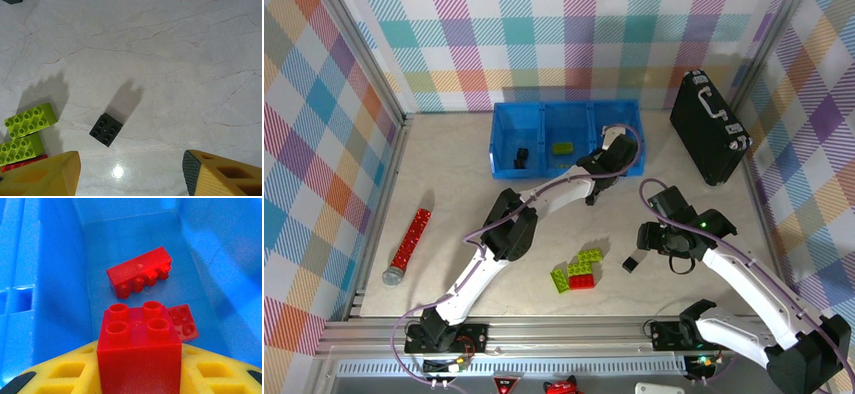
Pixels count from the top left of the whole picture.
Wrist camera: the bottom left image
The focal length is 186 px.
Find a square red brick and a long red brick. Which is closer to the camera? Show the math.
Square red brick: at (139, 350), depth ≈ 6.6 cm
Long red brick: at (139, 278), depth ≈ 19.5 cm
Comparison: 6.6 < 19.5
Answer: square red brick
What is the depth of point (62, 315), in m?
0.12
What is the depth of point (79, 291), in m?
0.17
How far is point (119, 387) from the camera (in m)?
0.07
